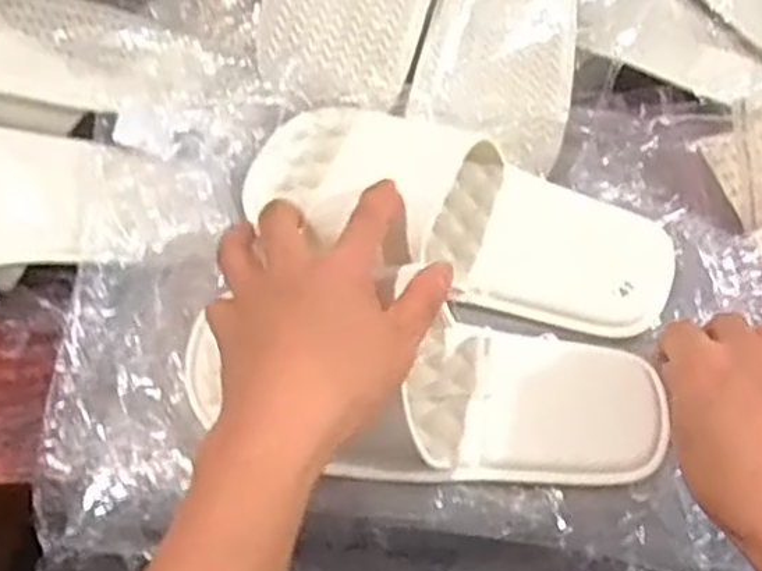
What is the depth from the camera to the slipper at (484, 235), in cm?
52.0
